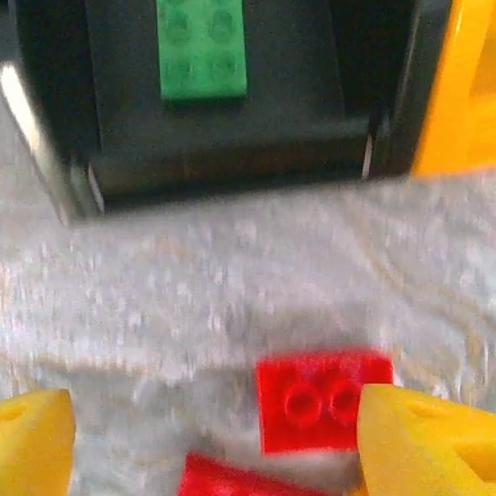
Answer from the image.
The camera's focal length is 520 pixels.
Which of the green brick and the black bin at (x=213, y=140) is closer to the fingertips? black bin
